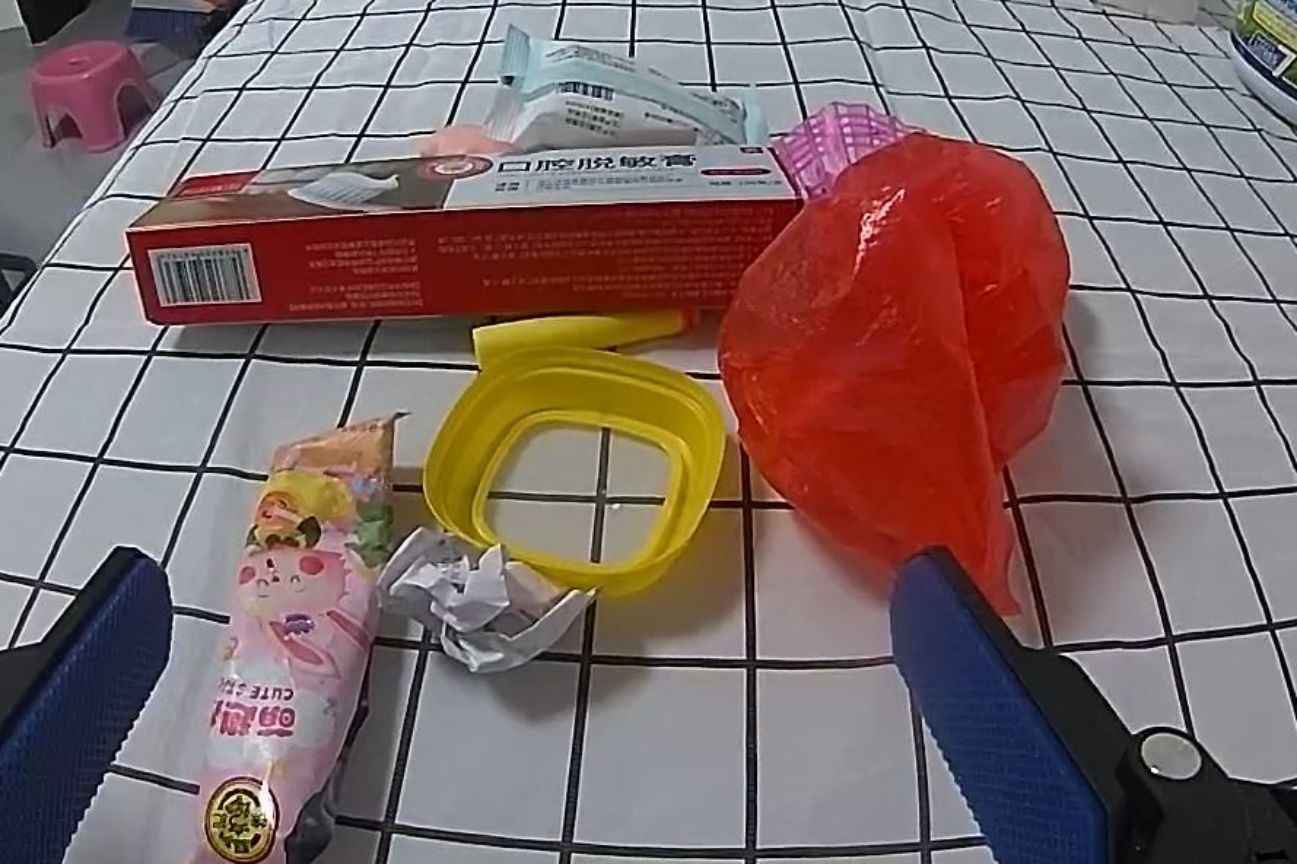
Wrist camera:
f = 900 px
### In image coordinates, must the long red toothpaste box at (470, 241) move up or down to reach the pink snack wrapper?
down

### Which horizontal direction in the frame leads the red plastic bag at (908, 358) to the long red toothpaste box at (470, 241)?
left

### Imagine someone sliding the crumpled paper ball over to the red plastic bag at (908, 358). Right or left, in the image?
right

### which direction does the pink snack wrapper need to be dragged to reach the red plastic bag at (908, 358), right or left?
right

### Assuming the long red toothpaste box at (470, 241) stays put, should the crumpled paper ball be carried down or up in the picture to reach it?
up

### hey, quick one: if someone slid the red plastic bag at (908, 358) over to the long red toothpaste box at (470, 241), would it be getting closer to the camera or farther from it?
farther

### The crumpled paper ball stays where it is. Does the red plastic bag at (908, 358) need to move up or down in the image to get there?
down

